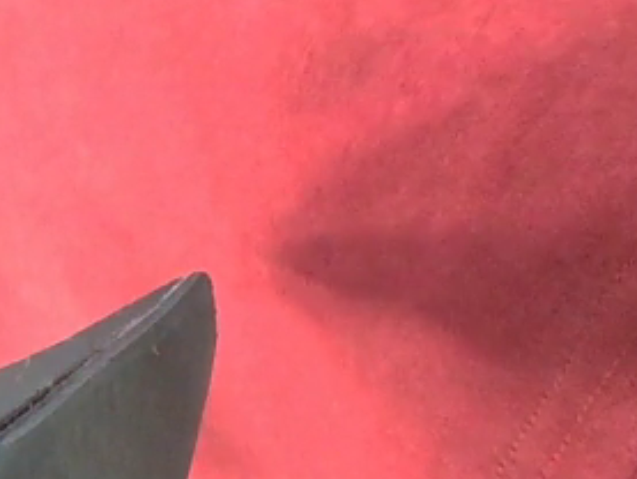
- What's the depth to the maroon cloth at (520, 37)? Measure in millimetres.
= 138
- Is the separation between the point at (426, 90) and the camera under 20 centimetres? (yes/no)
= Yes.
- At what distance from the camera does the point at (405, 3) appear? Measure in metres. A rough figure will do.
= 0.15
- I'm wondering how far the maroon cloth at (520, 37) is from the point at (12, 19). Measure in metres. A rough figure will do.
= 0.11
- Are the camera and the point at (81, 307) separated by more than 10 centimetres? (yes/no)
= Yes.
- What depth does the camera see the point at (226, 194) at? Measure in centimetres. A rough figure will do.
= 17
